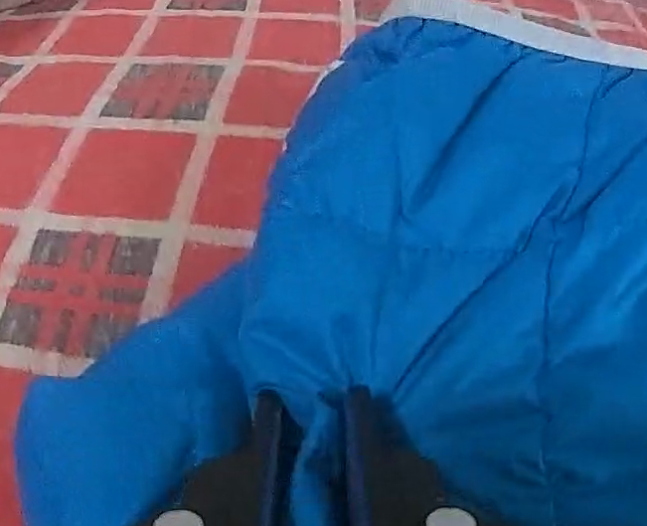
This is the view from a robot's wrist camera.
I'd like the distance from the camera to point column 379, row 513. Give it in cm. 8.3 centimetres
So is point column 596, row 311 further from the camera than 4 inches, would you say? yep
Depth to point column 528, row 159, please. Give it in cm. 14.4 centimetres
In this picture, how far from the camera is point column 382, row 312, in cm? 12.8 centimetres
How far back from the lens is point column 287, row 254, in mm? 131 millimetres
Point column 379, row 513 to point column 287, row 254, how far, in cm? 6.4 centimetres
